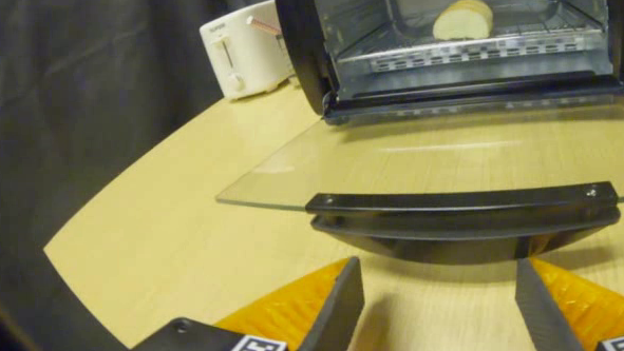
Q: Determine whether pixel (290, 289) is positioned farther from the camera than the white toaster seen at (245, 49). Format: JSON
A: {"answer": false}
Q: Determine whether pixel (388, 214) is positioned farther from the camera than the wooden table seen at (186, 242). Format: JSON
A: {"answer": false}
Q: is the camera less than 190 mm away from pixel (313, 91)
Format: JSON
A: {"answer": false}
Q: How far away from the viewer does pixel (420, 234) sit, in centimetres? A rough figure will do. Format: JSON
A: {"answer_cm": 13}
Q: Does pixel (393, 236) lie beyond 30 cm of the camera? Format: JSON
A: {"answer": false}
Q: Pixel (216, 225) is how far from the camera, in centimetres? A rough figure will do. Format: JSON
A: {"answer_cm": 28}
